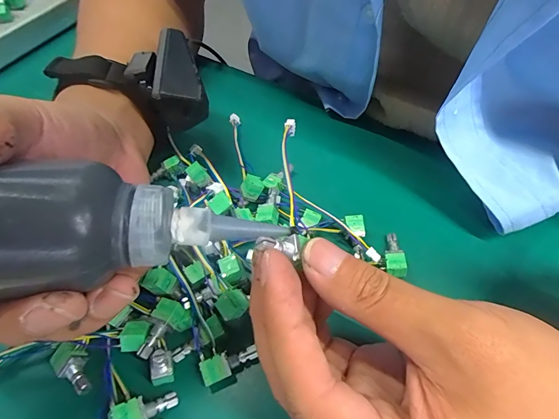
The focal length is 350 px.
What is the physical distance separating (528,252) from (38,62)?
1.566 ft

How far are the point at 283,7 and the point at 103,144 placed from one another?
0.492 ft

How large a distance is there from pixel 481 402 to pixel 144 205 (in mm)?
127

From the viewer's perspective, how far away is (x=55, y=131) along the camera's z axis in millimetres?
162

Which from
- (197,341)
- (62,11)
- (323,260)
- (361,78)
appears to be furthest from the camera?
(62,11)

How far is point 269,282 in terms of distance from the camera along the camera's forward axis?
4.82 inches

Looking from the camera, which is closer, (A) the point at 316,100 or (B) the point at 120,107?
(B) the point at 120,107

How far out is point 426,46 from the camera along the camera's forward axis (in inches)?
9.11

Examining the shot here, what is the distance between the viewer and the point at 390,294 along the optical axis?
12.7 centimetres

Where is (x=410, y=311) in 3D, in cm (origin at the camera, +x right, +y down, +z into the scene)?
(4.6, 3.5, 12.2)

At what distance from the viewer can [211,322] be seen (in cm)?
19.2

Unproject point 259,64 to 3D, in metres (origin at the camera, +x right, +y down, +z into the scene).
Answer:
(-0.021, -0.162, 0.385)

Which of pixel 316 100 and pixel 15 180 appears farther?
pixel 316 100

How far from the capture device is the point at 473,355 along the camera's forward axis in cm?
11.1

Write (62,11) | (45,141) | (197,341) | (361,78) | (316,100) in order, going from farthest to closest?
(62,11)
(316,100)
(361,78)
(197,341)
(45,141)

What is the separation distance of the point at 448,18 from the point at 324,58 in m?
0.088

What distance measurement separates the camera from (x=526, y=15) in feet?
0.436

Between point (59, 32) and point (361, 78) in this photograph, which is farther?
point (59, 32)

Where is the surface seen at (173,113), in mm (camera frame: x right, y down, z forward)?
(-65, -61, 223)

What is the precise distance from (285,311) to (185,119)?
15.5 centimetres

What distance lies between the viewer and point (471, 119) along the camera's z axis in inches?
7.99

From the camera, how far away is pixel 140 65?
22.0 cm

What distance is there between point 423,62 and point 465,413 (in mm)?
214
